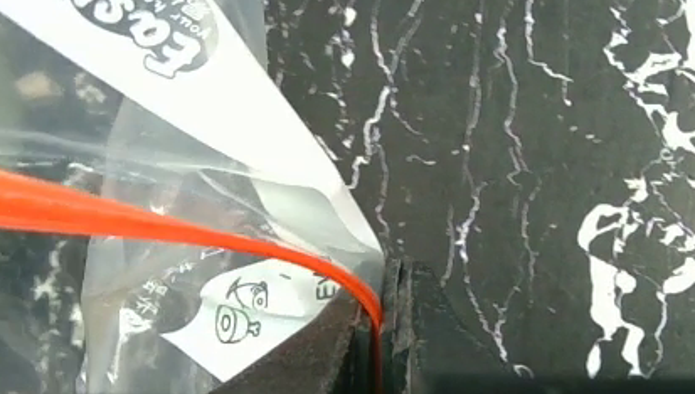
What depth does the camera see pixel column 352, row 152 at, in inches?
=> 13.6 inches
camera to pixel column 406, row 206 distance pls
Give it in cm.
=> 32.6 centimeters
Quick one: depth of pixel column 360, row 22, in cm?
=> 35.5 centimeters
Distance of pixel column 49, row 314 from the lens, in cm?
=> 44.2 centimeters
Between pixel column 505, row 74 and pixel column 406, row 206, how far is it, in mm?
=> 72 millimeters
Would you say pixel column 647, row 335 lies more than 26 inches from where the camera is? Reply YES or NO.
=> NO
